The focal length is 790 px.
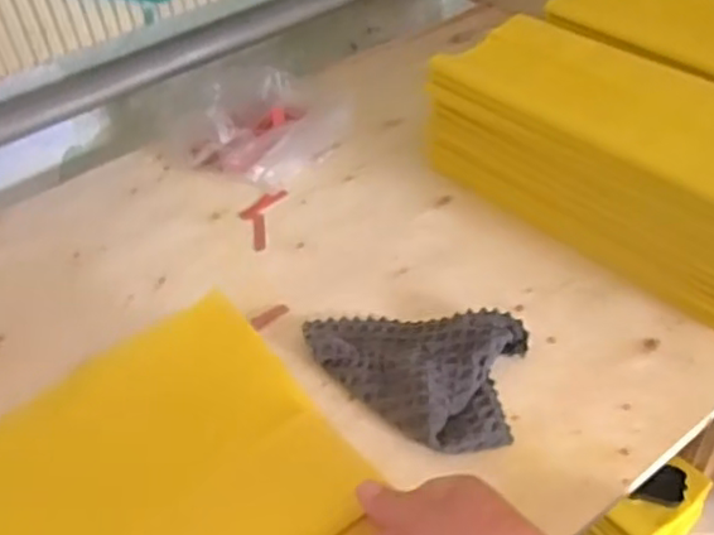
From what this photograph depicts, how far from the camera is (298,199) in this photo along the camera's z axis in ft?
2.63

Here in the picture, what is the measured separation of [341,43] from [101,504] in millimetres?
805

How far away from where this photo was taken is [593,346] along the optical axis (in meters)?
0.62

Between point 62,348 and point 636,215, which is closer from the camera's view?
point 636,215

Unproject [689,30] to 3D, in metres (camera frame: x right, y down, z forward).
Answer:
(0.305, -0.217, 0.718)

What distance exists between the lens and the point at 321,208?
788 mm

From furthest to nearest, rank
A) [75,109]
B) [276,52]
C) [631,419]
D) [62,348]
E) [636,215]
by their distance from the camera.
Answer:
[276,52]
[75,109]
[62,348]
[636,215]
[631,419]

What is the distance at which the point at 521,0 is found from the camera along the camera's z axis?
1.08 metres

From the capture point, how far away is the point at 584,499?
19.99 inches

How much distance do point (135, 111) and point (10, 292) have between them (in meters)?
0.32

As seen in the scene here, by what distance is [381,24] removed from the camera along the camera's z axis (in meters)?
1.14

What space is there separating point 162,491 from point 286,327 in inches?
8.43

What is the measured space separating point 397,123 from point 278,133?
15.1 cm

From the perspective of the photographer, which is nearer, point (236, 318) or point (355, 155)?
point (236, 318)

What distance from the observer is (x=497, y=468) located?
527mm

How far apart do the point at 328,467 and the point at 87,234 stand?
0.43 metres

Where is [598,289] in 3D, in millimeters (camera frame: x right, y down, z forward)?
(208, 19, 663)

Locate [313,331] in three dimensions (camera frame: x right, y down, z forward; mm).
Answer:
(-34, 51, 633)

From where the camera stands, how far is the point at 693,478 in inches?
35.22

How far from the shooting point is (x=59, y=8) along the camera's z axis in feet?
2.57

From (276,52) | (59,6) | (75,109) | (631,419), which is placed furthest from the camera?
(276,52)

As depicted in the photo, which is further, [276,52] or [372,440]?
[276,52]

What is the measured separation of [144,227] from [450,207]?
0.989 feet
